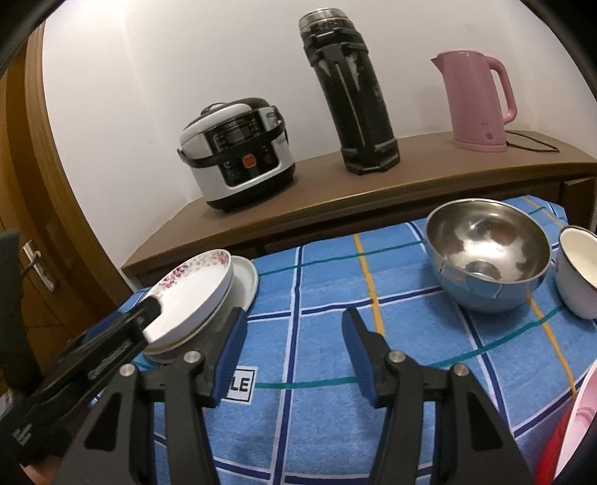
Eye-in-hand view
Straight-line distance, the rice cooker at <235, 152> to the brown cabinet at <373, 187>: 23.4 centimeters.
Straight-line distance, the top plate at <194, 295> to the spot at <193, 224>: 22.9 centimeters.
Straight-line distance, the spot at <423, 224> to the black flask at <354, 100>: 21.6 centimeters.
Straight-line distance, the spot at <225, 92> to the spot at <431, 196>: 63.9 centimeters.
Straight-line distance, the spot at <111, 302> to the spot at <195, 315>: 38.7 centimeters.
